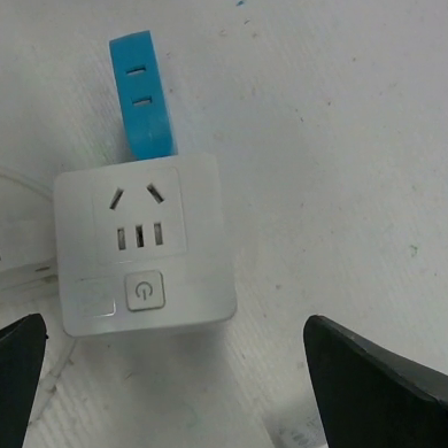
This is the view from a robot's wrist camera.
- If a curtain were drawn across the photo starting from the right edge, would the blue plug be hidden before the centre is?
- no
- If you read the image row by row starting at the top edge, which of the blue plug or the white socket cube at 143,245 comes up first?
- the blue plug
- Which vertical edge of the frame is not the closest one to the blue plug, right or left?
- right
